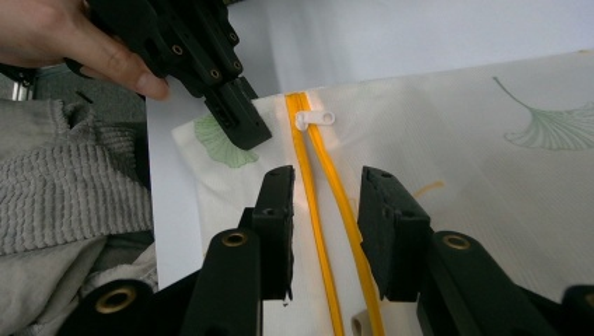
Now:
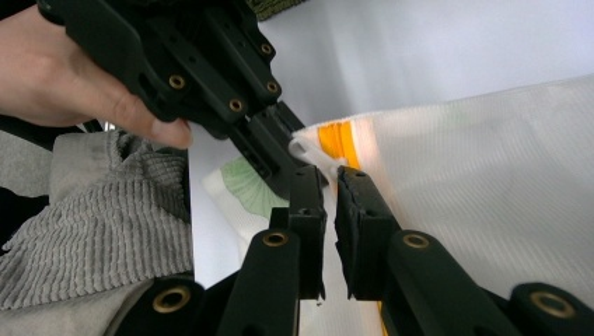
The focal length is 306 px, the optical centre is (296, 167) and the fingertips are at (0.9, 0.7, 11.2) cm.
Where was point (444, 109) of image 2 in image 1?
[368, 86]
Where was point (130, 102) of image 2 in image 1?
[123, 59]
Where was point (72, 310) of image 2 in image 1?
[22, 260]
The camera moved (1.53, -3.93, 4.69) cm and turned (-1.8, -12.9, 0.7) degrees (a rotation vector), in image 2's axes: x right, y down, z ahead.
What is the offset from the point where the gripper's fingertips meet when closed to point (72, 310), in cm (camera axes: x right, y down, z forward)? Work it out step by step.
Same point in image 1: (22, 260)
Lens distortion: small
With the camera's turn undone = (22, 260) rotated by (1.8, 12.9, -0.7) degrees = (129, 239)
Parallax in y = 239 - 310 = -71 px
Pixels from centre = 239 - 167 = 72 px
Depth = (focal length × move down - pixels from centre × move ahead) / parallax = (306 × (-3.93) - 72 × 4.69) / (-71) = (-1202.58 - 337.68) / (-71) = -1540.26 / (-71) = 21.7 cm
Right of the camera ≈ -16.1 cm
Down from the camera ≈ 10.2 cm
Offset = (right, down, depth) - fingertips = (-16.1, 10.2, 21.7) - (0.9, 0.7, 11.2) = (-17.0, 9.5, 10.5) cm
Is that point where the fingertips would close? no
